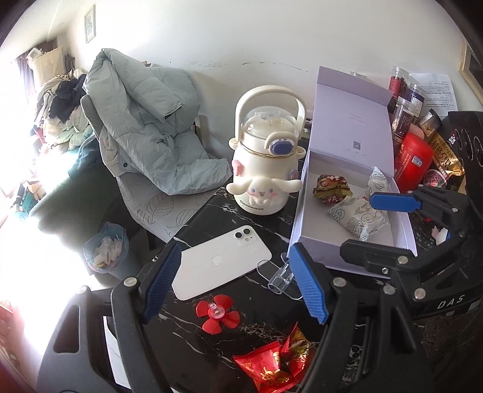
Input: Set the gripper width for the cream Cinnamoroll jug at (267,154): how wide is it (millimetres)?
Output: I'd put it at 110 mm.
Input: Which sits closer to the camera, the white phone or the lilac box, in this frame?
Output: The white phone.
